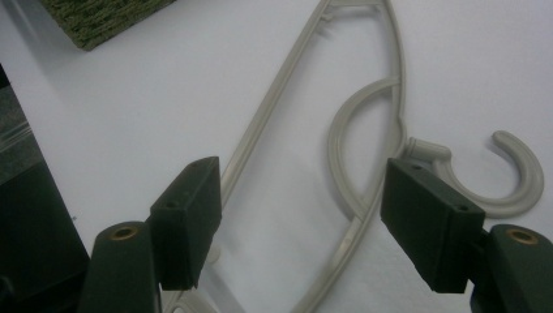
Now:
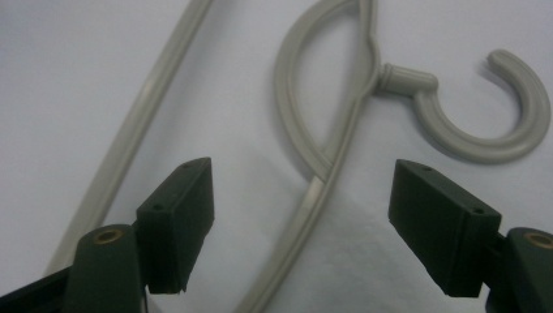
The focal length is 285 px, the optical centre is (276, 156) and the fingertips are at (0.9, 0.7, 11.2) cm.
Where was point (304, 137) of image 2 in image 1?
[346, 183]
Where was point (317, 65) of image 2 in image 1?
[359, 134]
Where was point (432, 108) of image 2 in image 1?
[446, 173]
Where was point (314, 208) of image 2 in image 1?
[353, 239]
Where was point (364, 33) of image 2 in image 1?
[395, 113]
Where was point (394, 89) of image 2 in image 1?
[417, 156]
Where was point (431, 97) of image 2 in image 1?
[445, 164]
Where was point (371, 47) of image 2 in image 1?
[399, 124]
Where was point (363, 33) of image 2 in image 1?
[394, 113]
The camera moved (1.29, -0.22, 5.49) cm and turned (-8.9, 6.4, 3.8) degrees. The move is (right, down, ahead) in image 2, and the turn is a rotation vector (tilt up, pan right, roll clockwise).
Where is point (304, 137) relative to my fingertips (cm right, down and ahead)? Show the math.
Same point in image 1: (346, 183)
Lens distortion: small
With the camera's turn undone = (346, 183) rotated by (8.9, -6.4, -3.8) degrees = (313, 135)
Parallax in x = 313 - 304 = 9 px, too small to triangulate
Depth ~ 13.6 cm
Right of the camera = (x - centre x) * depth / focal length = (304 - 276) * 13.6 / 285 = 1.3 cm
Down from the camera = (y - centre y) * depth / focal length = (137 - 156) * 13.6 / 285 = -0.9 cm
Offset = (right, down, depth) - fingertips = (1.3, -0.9, 13.6) - (0.9, 0.7, 11.2) = (0.4, -1.6, 2.4) cm
Would closing now pinch that exact spot? no
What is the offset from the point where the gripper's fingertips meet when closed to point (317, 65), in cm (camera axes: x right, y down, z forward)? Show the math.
Same point in image 1: (359, 134)
Lens distortion: small
With the camera's turn undone = (359, 134) rotated by (8.9, -6.4, -3.8) degrees = (324, 85)
Parallax in y = 85 - 65 = 20 px
Pixels from centre = 85 - 156 = -71 px
Depth = (focal length * move down - pixels from centre * move ahead) / parallax = (285 * (-0.22) - (-71) * 5.49) / 20 = (-62.7 - (-389.79)) / 20 = 327.09 / 20 = 16.4 cm
Right of the camera = (x - centre x) * depth / focal length = (317 - 276) * 16.4 / 285 = 2.4 cm
Down from the camera = (y - centre y) * depth / focal length = (65 - 156) * 16.4 / 285 = -5.2 cm
Offset = (right, down, depth) - fingertips = (2.4, -5.2, 16.4) - (0.9, 0.7, 11.2) = (1.5, -5.9, 5.2) cm
Would closing now pinch that exact spot? no
